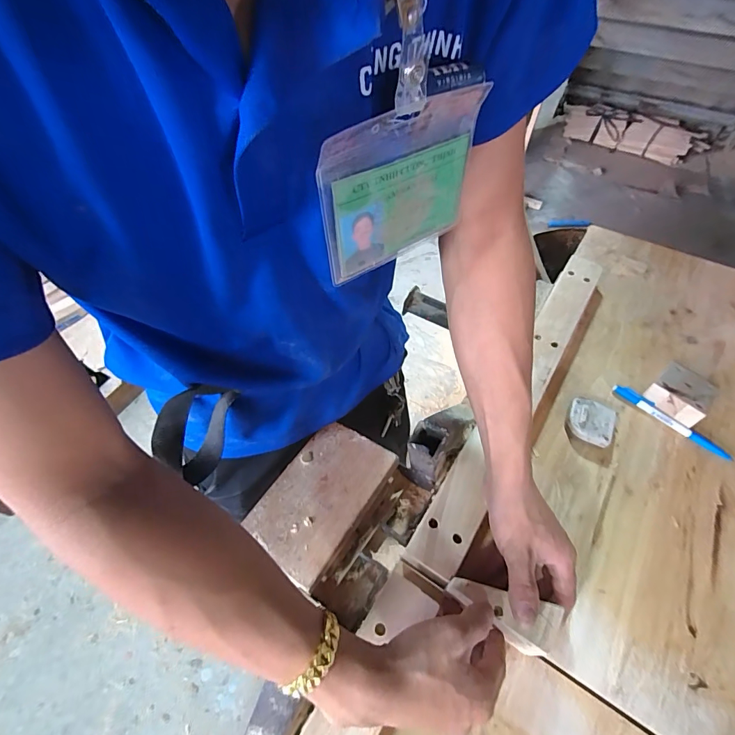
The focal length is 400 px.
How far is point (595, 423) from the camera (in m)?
0.458
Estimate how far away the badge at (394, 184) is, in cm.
21.3
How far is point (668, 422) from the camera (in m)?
0.468
